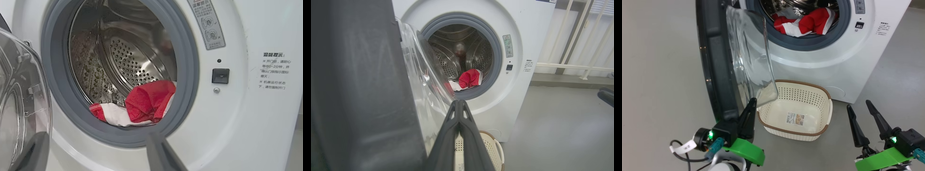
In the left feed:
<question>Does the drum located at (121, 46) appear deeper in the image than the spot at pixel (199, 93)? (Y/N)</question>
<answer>Y</answer>
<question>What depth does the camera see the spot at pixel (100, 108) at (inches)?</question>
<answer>about 22.5 inches</answer>
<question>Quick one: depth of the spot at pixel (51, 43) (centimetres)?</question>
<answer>about 51.2 centimetres</answer>
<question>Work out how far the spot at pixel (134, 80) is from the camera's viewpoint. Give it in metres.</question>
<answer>about 0.876 metres</answer>
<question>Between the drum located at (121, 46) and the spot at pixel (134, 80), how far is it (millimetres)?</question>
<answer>about 124 millimetres</answer>
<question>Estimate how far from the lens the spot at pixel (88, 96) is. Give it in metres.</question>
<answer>about 0.632 metres</answer>
